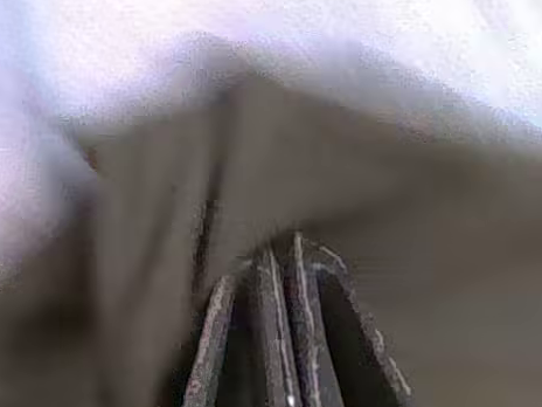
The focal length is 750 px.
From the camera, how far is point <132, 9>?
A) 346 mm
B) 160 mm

B

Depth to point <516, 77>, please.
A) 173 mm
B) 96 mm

A

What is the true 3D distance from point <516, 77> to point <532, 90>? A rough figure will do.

4 mm

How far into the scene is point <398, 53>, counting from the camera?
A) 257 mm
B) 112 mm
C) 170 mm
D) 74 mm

C

